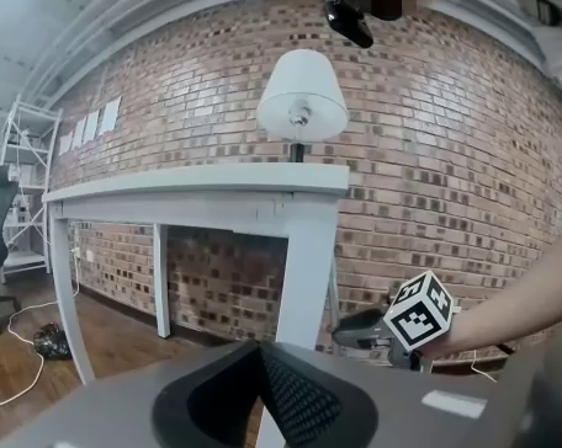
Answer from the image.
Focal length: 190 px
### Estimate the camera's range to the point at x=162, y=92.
approx. 0.941 metres

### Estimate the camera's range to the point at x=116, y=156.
approx. 0.979 metres

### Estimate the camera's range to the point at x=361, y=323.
approx. 0.291 metres

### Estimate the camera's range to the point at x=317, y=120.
approx. 0.427 metres

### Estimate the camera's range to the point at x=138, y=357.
approx. 0.604 metres

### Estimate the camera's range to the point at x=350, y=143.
approx. 0.792 metres

